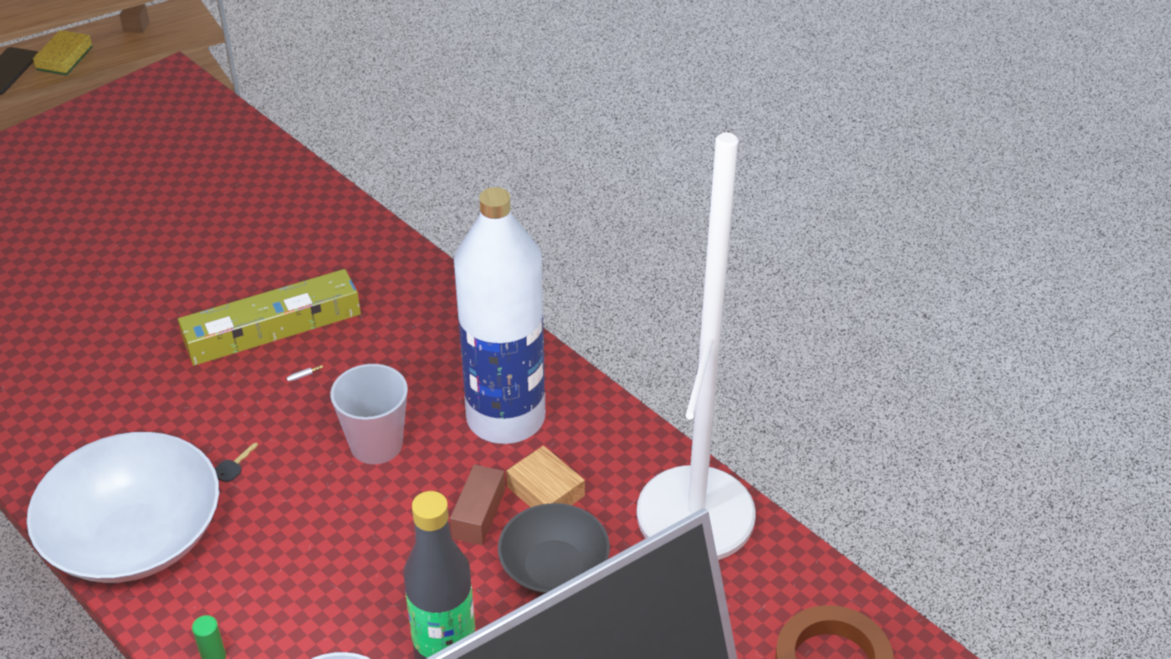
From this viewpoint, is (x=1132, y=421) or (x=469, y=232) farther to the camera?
(x=1132, y=421)

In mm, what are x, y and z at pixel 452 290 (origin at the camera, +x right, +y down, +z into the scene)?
(-160, -47, 1841)

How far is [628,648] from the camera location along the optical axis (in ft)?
4.356

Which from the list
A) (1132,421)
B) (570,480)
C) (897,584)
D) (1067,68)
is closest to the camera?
(570,480)

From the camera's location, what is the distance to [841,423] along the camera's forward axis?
2.615 m

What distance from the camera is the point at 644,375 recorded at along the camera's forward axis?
106.11 inches

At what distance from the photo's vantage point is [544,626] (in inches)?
49.98

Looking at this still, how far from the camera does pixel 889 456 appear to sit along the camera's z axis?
256.2 centimetres

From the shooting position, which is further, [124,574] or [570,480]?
[570,480]

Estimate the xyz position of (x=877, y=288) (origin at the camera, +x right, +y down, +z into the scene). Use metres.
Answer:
(0.549, -0.076, 2.860)

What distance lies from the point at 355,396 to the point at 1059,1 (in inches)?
98.83

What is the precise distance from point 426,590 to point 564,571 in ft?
0.733

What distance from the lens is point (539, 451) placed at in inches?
63.87

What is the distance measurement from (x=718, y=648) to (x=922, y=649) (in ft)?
0.737

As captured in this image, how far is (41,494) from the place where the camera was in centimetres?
154.7

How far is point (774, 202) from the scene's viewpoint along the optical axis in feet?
9.979

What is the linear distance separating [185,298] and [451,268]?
321 millimetres

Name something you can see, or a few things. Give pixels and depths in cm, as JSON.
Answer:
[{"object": "bottle", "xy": [501, 324], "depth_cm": 153.8}, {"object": "box", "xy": [268, 316], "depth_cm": 175.4}]
